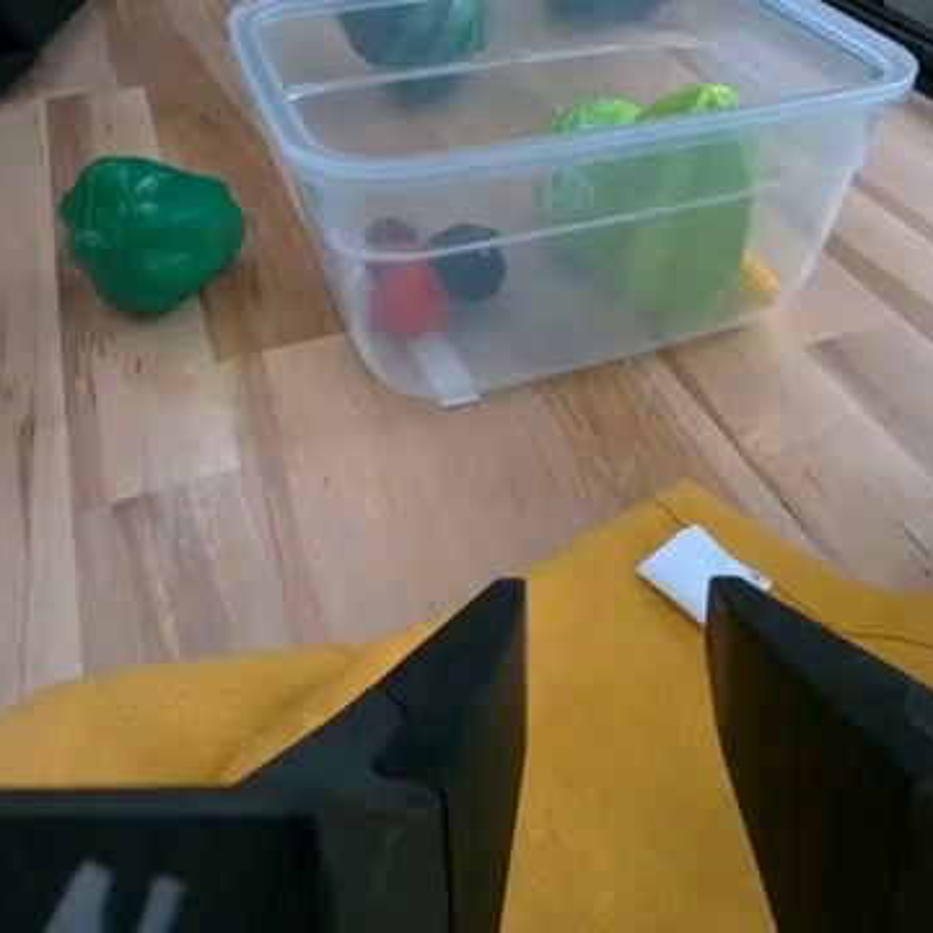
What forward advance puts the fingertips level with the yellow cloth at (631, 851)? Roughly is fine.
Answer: about 0.03 m
